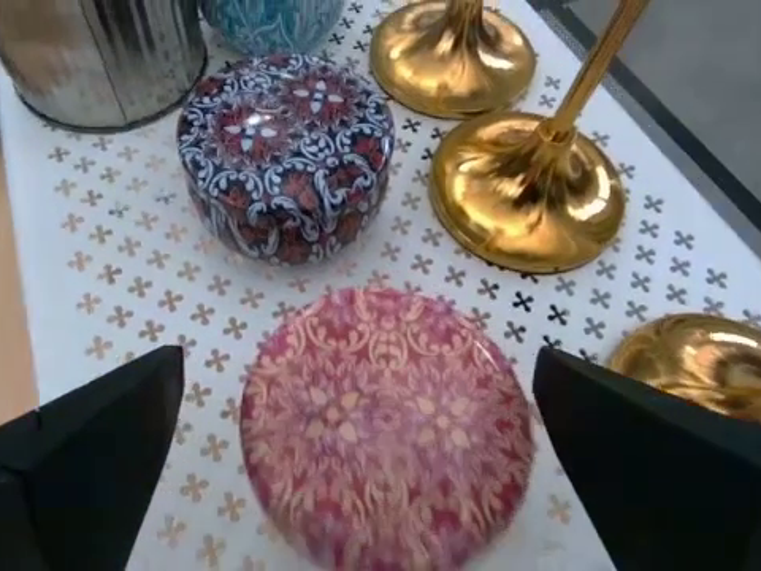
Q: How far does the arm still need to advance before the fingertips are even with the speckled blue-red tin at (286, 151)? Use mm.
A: That'd be 45 mm.
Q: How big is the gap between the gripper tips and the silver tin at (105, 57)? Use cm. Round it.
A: The fingertips are 14 cm from the silver tin at (105, 57).
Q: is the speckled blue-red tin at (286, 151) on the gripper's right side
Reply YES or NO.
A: NO
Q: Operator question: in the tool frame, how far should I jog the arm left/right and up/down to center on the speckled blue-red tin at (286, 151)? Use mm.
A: The alignment correction needed for the speckled blue-red tin at (286, 151) in the gripper's frame is 18 mm to the left and 41 mm up.
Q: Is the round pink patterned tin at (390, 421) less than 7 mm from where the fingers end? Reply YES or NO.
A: NO
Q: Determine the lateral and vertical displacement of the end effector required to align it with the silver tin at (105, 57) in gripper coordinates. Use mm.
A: The in-plane displacement from the gripper axis to the silver tin at (105, 57) amounts to 81 mm to the left and 67 mm up.
